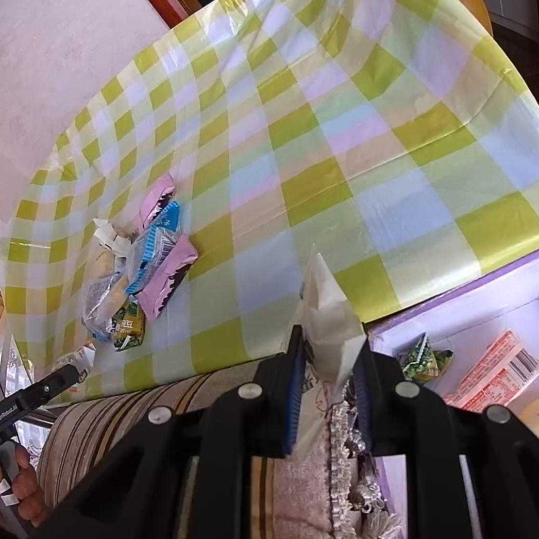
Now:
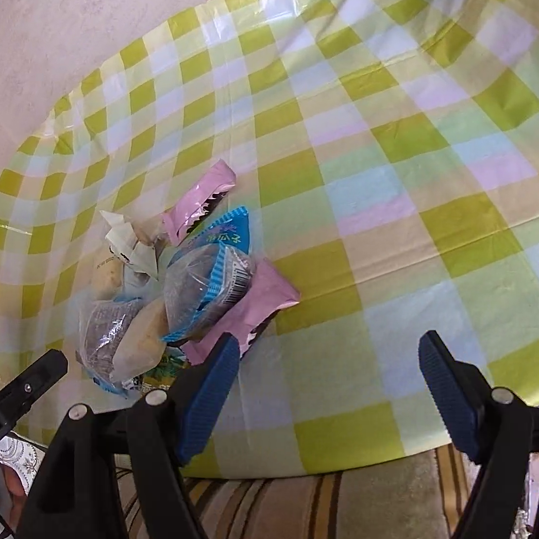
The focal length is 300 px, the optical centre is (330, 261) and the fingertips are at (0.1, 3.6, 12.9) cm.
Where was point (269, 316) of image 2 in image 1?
[181, 269]
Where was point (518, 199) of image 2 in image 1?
[363, 155]
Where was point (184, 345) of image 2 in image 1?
[138, 294]
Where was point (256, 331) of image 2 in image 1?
[174, 279]
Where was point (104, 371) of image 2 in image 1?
[97, 324]
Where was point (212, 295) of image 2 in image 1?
[148, 258]
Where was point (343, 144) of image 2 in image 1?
[248, 142]
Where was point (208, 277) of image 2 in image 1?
[145, 247]
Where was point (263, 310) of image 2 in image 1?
[175, 264]
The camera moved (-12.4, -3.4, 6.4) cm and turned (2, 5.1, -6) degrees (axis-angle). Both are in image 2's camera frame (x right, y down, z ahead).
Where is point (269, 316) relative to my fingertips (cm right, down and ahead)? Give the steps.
Match in image 1: (181, 269)
Lens distortion: too large to triangulate
Depth by eye ≈ 18.0 cm
Right of the camera = (x - centre x) * depth / focal length = (269 - 330) * 18.0 / 300 = -3.7 cm
Down from the camera = (y - centre y) * depth / focal length = (316 - 261) * 18.0 / 300 = 3.3 cm
From the fingertips = (right, down, depth) - fingertips = (-3.7, 3.3, 18.0) - (0.1, 3.6, 12.9) = (-3.8, -0.3, 5.1) cm
Would closing now pinch that exact spot? no
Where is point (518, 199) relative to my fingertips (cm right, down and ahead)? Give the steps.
Match in image 1: (363, 155)
Lens distortion: too large to triangulate
Depth by eye ≈ 18.6 cm
Right of the camera ≈ 13.9 cm
Down from the camera ≈ -4.6 cm
From the fingertips = (right, down, depth) - fingertips = (13.9, -4.6, 18.6) - (0.1, 3.6, 12.9) = (13.8, -8.2, 5.7) cm
Would closing now pinch that exact spot? no
